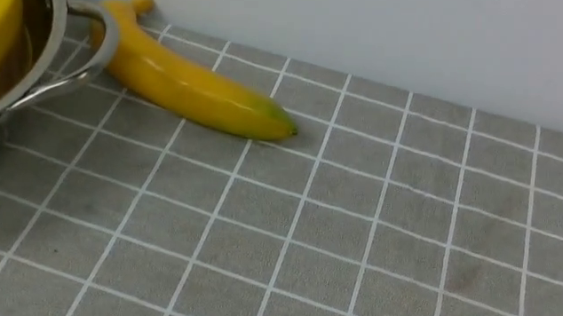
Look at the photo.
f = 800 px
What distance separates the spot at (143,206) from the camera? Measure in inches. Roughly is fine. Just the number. 19
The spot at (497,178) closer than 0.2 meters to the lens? No
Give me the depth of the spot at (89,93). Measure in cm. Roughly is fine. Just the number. 56
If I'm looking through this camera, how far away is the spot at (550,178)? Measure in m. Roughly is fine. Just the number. 0.57
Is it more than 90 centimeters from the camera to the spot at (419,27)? No
